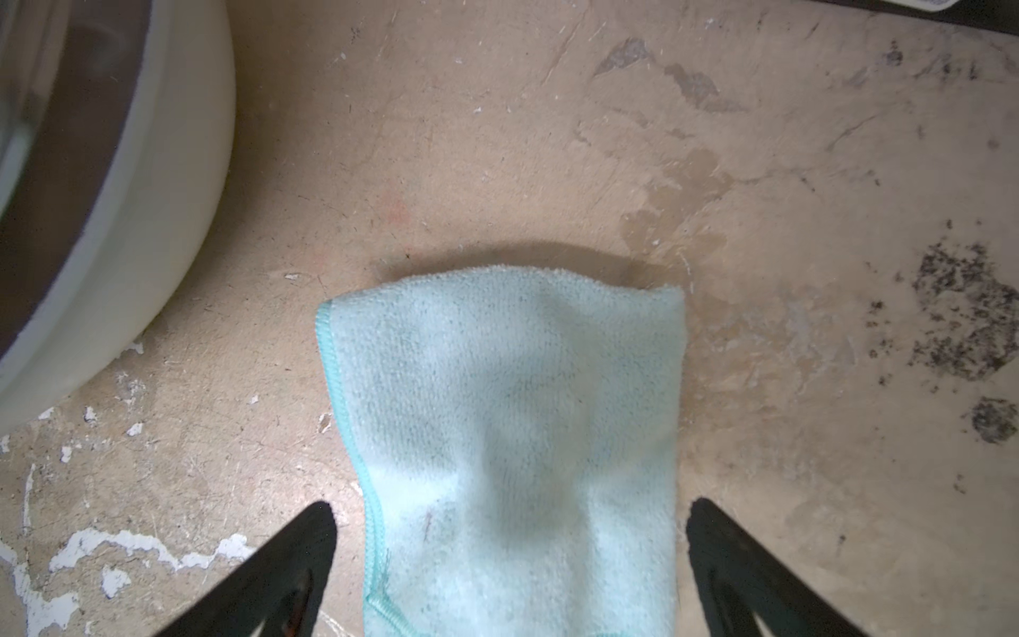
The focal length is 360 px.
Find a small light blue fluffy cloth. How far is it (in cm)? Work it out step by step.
Position in the image: (504, 377)
Opposite edges: (347, 451), (675, 451)
Span in pixels = 675 − 347 = 328 px
Physical span ≈ 13.6 cm
Depth = focal length × physical span / span in pixels = 360 × 13.6 / 328 = 14.9 cm
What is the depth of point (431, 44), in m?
0.187
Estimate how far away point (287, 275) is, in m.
0.183
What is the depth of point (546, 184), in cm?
17.8
